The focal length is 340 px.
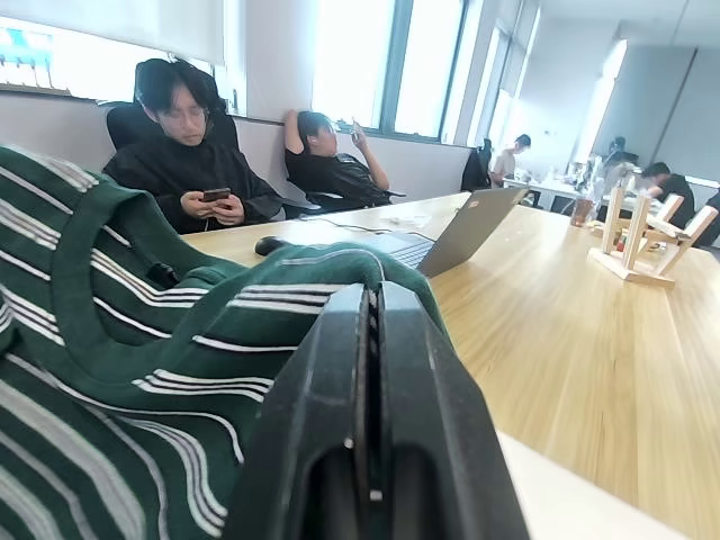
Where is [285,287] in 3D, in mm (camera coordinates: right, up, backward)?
(-28, -1, -124)

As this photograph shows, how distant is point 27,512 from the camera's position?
158 millimetres

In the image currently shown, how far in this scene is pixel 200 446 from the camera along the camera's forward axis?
0.458ft

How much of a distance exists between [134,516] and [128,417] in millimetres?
41

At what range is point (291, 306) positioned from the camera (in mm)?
119

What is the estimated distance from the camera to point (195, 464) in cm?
13.9

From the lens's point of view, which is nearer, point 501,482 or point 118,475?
point 501,482

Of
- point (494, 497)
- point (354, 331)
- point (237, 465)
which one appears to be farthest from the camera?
point (237, 465)

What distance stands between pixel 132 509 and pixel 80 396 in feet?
0.187

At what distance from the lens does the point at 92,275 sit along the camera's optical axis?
0.179 m

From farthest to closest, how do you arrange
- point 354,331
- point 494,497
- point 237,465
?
point 237,465, point 354,331, point 494,497

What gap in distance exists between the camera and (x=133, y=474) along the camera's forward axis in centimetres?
15.2

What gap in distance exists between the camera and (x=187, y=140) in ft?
3.146

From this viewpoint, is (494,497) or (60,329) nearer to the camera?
(494,497)

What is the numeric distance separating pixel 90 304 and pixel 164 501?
10.2 centimetres

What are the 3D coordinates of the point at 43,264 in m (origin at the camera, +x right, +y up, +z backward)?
(-0.166, 0.010, -0.177)

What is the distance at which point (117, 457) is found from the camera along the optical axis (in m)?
0.157

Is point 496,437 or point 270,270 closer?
point 496,437

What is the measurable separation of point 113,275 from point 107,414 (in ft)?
0.228

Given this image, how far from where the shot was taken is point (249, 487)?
5.4 cm

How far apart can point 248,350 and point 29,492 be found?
0.471ft

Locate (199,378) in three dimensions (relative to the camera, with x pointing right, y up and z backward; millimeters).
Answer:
(-64, -37, -136)

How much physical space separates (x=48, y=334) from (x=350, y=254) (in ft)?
0.539
